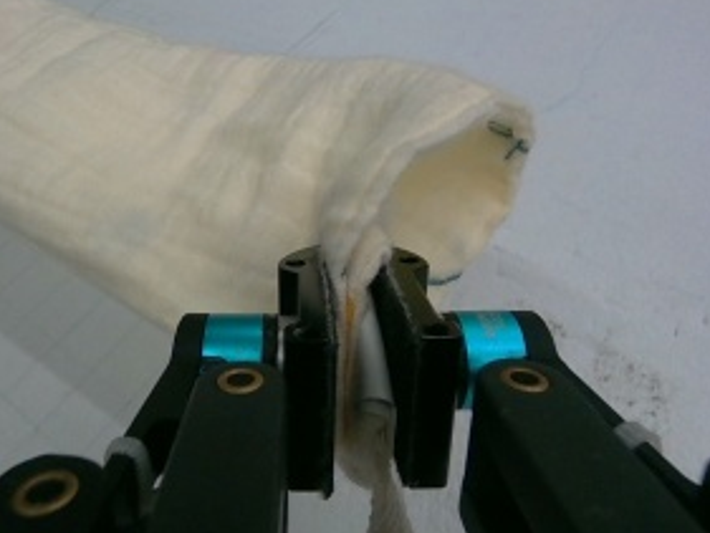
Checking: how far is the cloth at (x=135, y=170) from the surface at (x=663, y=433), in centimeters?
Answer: about 17.0 cm
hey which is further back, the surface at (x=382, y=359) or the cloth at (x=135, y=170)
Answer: the cloth at (x=135, y=170)
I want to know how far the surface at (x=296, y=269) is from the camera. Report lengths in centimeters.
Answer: about 9.7 cm
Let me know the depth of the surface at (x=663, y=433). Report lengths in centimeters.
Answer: about 16.0 cm
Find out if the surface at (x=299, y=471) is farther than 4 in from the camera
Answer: nope
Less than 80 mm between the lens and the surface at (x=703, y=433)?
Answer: nope
